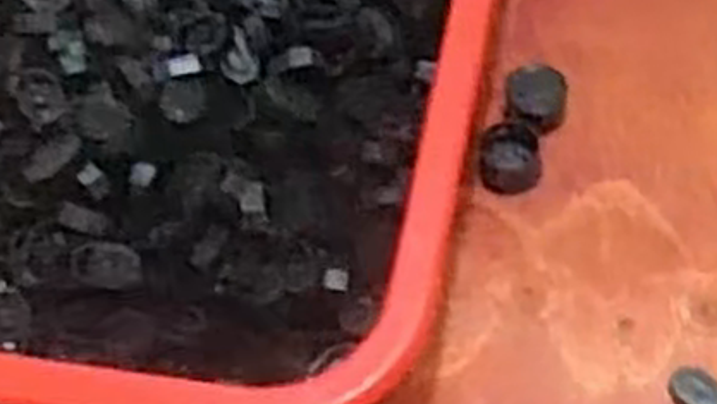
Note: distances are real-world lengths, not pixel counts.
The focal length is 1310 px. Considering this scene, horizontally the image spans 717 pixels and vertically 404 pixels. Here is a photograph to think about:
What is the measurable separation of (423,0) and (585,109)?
0.311 feet

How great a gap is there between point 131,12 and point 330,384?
15.4 centimetres

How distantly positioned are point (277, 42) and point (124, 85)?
5.3 centimetres

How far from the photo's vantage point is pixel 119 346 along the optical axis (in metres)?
0.43

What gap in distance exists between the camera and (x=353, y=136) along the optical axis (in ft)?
1.47

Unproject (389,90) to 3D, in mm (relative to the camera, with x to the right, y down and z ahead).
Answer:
(11, -39, 457)

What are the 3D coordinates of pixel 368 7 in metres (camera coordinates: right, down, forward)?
(0.004, -0.071, 0.478)

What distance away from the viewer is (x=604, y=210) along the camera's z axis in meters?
0.51

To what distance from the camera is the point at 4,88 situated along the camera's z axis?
45.7 centimetres

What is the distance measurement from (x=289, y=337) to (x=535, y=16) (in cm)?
21.0

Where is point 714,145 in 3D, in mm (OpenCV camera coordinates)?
(145, -23, 521)

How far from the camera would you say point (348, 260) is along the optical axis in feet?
1.44

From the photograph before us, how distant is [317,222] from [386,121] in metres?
0.04

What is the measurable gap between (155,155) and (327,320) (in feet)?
0.26

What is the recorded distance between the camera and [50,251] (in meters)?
0.44

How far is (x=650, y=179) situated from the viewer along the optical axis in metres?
0.52

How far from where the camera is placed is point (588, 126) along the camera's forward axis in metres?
0.54

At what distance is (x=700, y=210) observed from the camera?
1.654 ft
